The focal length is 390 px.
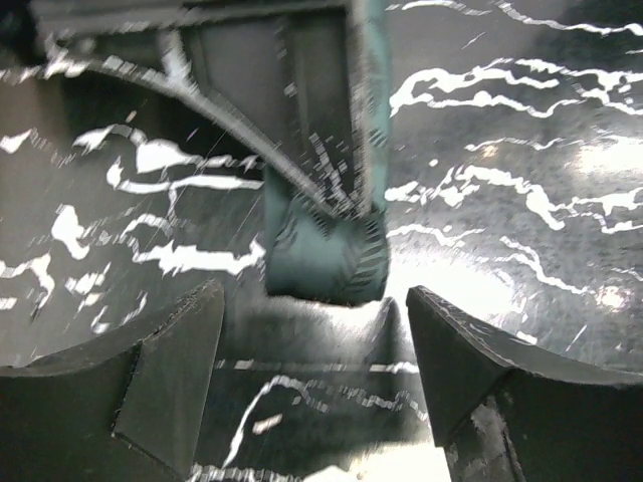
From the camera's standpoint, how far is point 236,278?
0.17 m

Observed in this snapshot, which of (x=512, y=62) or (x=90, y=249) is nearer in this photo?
(x=90, y=249)

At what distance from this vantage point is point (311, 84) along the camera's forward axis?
5.09 inches

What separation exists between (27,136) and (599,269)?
0.867 ft

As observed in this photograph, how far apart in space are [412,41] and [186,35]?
0.393ft

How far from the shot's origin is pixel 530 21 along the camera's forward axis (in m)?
0.20

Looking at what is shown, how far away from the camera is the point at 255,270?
0.546 ft

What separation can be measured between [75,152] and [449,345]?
0.568 feet

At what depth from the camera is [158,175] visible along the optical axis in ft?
0.56

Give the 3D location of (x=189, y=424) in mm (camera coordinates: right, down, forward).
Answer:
(-38, 51, 111)

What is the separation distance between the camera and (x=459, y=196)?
0.588 ft

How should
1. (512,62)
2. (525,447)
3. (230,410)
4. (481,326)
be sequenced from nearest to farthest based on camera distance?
(525,447)
(481,326)
(230,410)
(512,62)

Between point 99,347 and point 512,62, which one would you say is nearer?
point 99,347

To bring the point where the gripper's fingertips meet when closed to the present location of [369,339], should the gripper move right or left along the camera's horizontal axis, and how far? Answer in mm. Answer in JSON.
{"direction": "right", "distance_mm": 21}

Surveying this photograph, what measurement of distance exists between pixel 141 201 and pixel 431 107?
141 millimetres

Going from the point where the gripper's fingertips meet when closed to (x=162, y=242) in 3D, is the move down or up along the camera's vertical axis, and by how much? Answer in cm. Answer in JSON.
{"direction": "up", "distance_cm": 2.0}

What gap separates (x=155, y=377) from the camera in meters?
0.09

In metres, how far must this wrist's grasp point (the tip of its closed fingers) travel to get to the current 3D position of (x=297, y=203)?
0.04

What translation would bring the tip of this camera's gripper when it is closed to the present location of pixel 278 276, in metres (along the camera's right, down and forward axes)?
(-0.016, -0.007, 0.007)

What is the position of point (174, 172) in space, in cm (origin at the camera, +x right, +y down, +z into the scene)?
(-6.6, -3.2, 17.3)

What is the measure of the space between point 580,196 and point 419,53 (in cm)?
10.4

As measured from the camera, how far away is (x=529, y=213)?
0.18 meters

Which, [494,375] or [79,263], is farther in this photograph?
[79,263]

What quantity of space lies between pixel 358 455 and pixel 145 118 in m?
0.17

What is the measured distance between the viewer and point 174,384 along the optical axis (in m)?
0.10

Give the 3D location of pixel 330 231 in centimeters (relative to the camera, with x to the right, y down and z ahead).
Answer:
(0.3, -0.5, 15.1)

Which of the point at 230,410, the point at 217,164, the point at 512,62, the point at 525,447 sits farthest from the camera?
the point at 512,62
